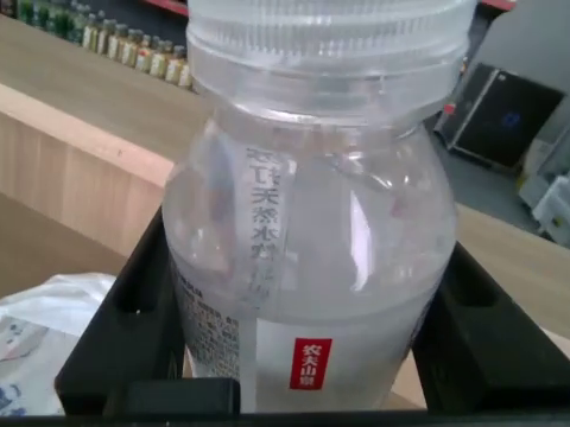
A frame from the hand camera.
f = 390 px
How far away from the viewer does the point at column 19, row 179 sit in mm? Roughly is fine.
544 mm
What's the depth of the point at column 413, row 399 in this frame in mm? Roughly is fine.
497 mm
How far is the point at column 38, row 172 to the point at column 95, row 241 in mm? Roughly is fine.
130 mm
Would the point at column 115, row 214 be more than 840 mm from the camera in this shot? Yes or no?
No
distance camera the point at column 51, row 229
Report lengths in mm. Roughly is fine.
518 mm
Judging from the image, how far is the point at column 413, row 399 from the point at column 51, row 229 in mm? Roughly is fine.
535 mm
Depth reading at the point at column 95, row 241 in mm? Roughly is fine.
531 mm
